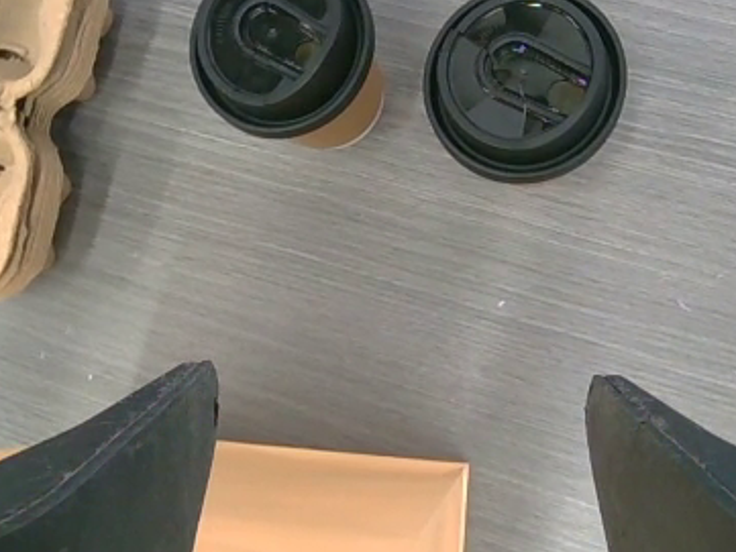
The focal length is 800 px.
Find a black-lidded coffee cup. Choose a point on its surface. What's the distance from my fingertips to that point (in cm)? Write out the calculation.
Where the fingertips would meet: at (397, 389), depth ~ 14.9 cm
Black-lidded coffee cup: at (284, 68), depth ~ 35.9 cm
Forward = object depth - fingertip depth = 35.9 - 14.9 = 21.0 cm
Right of the fingertips ~ -5.5 cm
Down from the fingertips ~ -11.9 cm
Total distance = sqrt(forward**2 + right**2 + down**2) = sqrt(21.0**2 + (-5.5)**2 + (-11.9)**2) = 24.8 cm
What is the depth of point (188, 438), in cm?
13.0
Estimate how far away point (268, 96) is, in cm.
35.9
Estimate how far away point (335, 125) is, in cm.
40.3
